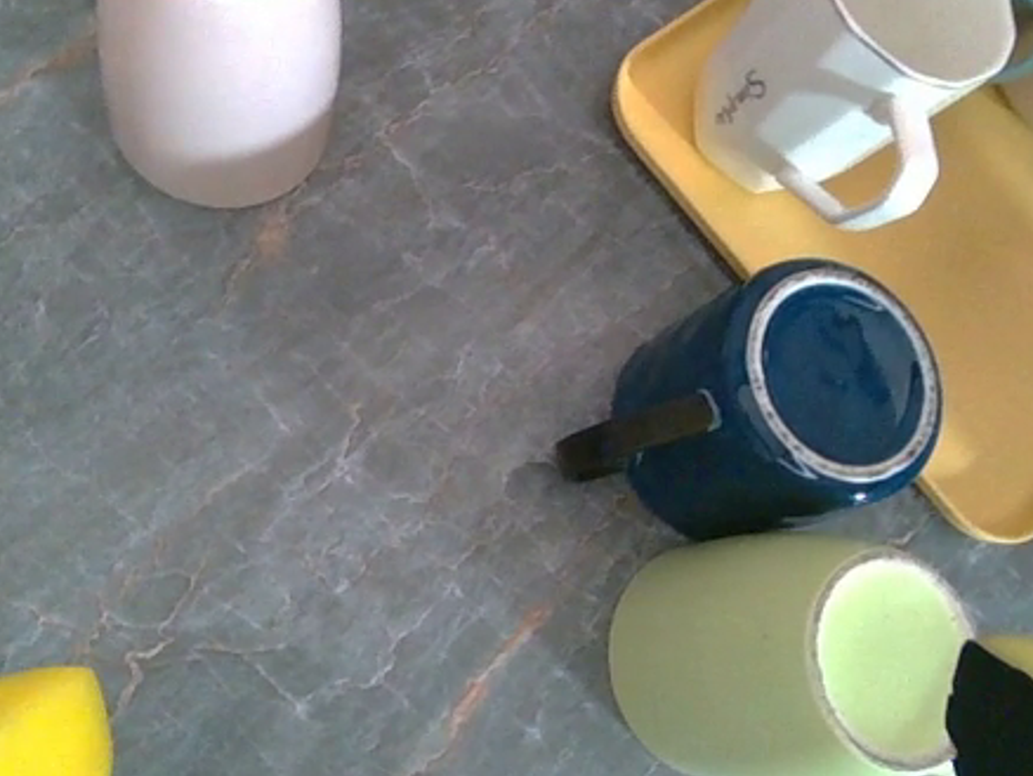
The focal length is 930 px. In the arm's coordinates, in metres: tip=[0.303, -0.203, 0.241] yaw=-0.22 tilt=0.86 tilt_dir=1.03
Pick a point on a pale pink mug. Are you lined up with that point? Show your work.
Pale pink mug: pixel (218, 24)
Going straight down, the gripper lands at: (292, 689)
Error right in the picture ≈ -0.042 m
Error up in the picture ≈ 0.173 m
Picture right, in the arm's axes = (cos(yaw), sin(yaw)) = (cos(-0.22), sin(-0.22)) = (0.976, -0.218)
Picture up, in the arm's axes = (-sin(yaw), cos(yaw)) = (0.218, 0.976)
Move = error right · picture right + error up · picture up = -0.042 · (0.976, -0.218) + 0.173 · (0.218, 0.976) = (-0.003, 0.178) m
Goal = tip + move = (0.303, -0.203) + (-0.003, 0.178) = (0.300, -0.025) m
Distance to move = √((-0.003)² + 0.178²) = 0.178 m
Lined up (within 0.02 m)? 0.178 ≥ 0.02, so no
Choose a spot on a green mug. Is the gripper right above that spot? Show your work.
Green mug: pixel (760, 673)
Going straight down, the gripper lands at: (292, 689)
Error right in the picture ≈ 0.117 m
Error up in the picture ≈ 0.003 m
Picture right, in the arm's axes = (cos(yaw), sin(yaw)) = (cos(-0.22), sin(-0.22)) = (0.976, -0.218)
Picture up, in the arm's axes = (-sin(yaw), cos(yaw)) = (0.218, 0.976)
Move = error right · picture right + error up · picture up = 0.117 · (0.976, -0.218) + 0.003 · (0.218, 0.976) = (0.115, -0.023) m
Goal = tip + move = (0.303, -0.203) + (0.115, -0.023) = (0.418, -0.226) m
Distance to move = √(0.115² + (-0.023)²) = 0.117 m
Lined up (within 0.02 m)? 0.117 ≥ 0.02, so no
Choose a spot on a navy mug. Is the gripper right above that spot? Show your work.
Navy mug: pixel (798, 404)
Going straight down, the gripper lands at: (292, 689)
Error right in the picture ≈ 0.140 m
Error up in the picture ≈ 0.081 m
Picture right, in the arm's axes = (cos(yaw), sin(yaw)) = (cos(-0.22), sin(-0.22)) = (0.976, -0.218)
Picture up, in the arm's axes = (-sin(yaw), cos(yaw)) = (0.218, 0.976)
Move = error right · picture right + error up · picture up = 0.140 · (0.976, -0.218) + 0.081 · (0.218, 0.976) = (0.154, 0.049) m
Goal = tip + move = (0.303, -0.203) + (0.154, 0.049) = (0.457, -0.154) m
Distance to move = √(0.154² + 0.049²) = 0.162 m
Lined up (within 0.02 m)? 0.162 ≥ 0.02, so no
